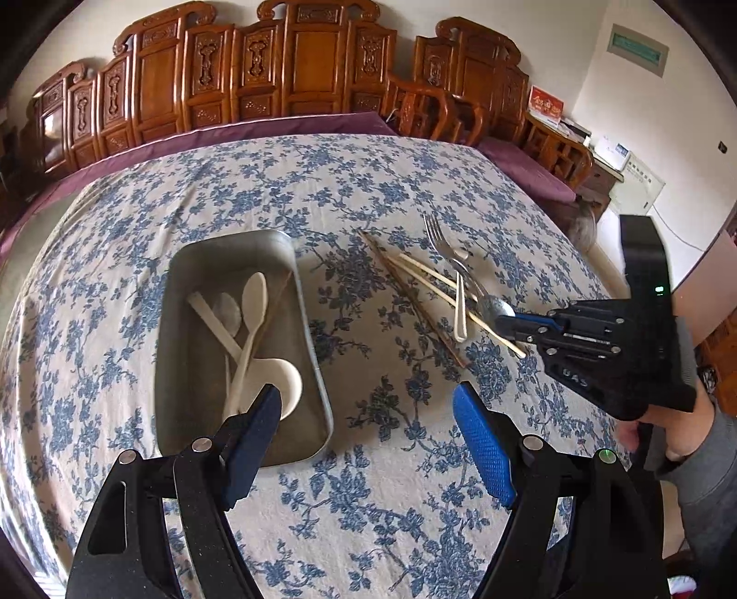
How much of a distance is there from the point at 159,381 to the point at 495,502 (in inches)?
11.16

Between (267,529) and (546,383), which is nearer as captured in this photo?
(267,529)

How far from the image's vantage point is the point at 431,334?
0.278m

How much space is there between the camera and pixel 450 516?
17.7 centimetres

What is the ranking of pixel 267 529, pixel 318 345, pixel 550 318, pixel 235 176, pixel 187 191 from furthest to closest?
pixel 235 176 > pixel 187 191 > pixel 318 345 > pixel 550 318 > pixel 267 529

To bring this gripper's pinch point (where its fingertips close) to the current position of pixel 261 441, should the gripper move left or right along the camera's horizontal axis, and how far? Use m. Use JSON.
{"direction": "left", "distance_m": 0.038}

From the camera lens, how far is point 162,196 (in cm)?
36.4

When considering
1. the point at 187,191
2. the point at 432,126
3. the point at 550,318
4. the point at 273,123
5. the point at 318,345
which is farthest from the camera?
the point at 273,123

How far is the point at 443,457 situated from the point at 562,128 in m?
1.926

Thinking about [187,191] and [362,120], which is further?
[362,120]

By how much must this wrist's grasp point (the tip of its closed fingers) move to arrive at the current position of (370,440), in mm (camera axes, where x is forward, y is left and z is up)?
(79, -2, -66)

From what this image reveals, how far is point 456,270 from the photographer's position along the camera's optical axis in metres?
0.339

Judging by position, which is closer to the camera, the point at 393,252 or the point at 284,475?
the point at 284,475

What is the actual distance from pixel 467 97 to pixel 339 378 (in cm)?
94.3

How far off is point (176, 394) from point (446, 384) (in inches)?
9.20

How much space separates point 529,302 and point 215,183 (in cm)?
51.8

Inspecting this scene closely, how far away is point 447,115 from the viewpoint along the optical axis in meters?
0.639

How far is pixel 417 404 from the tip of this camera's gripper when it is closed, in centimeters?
12.0

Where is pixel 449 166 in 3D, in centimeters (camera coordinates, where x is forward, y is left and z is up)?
(54.3, -17.8, 32.2)

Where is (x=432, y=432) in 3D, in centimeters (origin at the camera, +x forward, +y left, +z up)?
(22.0, -5.4, -10.0)

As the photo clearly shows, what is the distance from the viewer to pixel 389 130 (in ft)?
2.989

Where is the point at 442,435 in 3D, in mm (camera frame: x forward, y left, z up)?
(219, -63, -103)

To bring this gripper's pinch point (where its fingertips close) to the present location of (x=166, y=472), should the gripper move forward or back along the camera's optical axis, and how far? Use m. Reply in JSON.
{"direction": "back", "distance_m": 0.070}

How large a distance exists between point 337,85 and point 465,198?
0.949 metres

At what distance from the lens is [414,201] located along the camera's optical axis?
0.423 meters

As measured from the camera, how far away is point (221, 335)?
217 millimetres

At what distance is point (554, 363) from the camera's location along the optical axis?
15.8 centimetres
